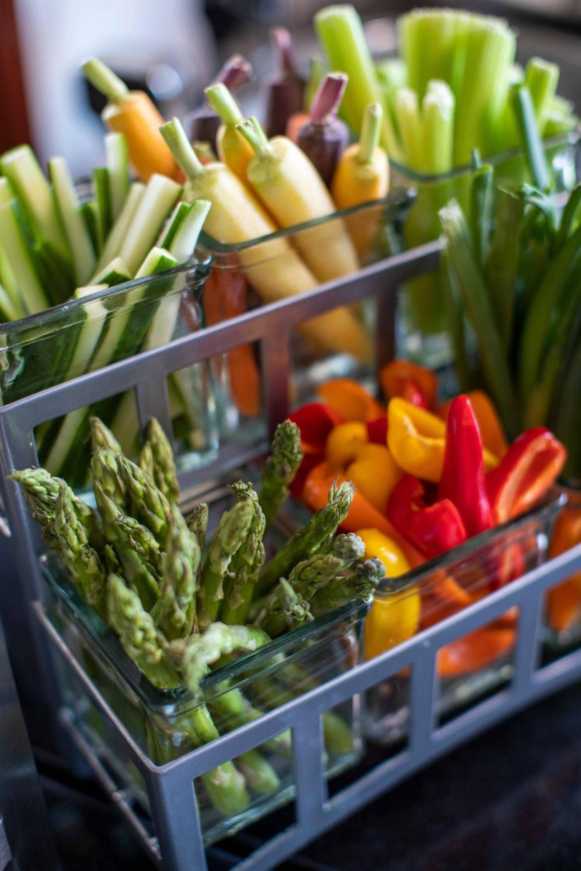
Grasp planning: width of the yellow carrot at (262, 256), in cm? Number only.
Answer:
2.3
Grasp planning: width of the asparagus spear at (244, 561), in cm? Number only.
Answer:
1.2
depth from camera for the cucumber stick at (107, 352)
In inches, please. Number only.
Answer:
24.0
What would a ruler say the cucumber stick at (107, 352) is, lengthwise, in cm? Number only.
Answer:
11.1
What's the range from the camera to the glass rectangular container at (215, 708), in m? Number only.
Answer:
0.564
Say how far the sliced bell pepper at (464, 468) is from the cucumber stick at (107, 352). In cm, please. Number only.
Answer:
16.8
